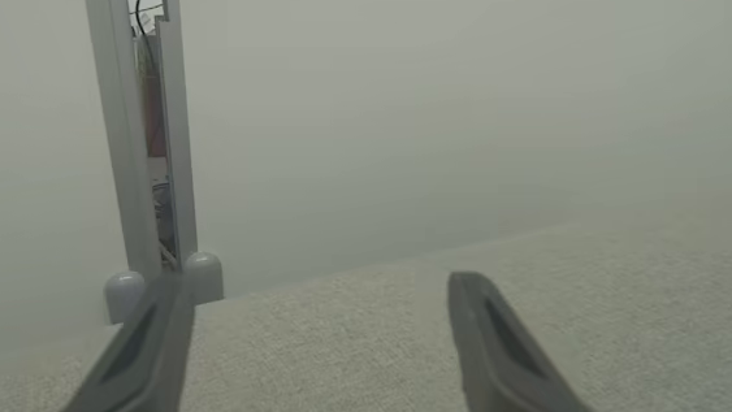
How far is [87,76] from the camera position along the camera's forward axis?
0.521m

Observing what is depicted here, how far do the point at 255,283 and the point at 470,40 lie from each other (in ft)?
1.118

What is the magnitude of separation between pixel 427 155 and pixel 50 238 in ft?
1.282

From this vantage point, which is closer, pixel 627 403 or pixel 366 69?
pixel 627 403

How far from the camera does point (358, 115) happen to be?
25.71 inches

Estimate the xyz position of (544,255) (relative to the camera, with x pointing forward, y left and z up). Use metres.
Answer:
(0.419, -0.115, -0.033)

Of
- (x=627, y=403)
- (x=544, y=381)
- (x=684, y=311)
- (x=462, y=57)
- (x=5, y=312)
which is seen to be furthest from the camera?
(x=462, y=57)

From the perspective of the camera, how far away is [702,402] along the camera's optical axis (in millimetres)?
279

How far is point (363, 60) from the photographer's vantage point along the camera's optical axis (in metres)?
0.630

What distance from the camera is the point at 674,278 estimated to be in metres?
0.390

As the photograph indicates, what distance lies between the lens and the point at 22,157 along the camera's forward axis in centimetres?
52.3

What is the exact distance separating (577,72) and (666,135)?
189 millimetres

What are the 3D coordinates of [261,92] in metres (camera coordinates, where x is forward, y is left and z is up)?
(0.602, 0.098, 0.105)

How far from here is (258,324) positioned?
13.28 inches

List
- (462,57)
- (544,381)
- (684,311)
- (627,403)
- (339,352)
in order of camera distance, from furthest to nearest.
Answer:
1. (462,57)
2. (684,311)
3. (339,352)
4. (627,403)
5. (544,381)

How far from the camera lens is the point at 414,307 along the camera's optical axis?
1.156 ft

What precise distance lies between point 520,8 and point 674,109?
29.0 centimetres

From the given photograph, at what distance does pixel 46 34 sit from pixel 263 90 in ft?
0.623

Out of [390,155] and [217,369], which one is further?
[390,155]

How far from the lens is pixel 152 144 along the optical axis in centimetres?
58.1

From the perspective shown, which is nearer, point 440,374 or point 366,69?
point 440,374

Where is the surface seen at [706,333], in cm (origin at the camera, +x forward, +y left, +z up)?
(33.1, -17.4, -6.6)

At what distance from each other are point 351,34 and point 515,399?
1.855 feet
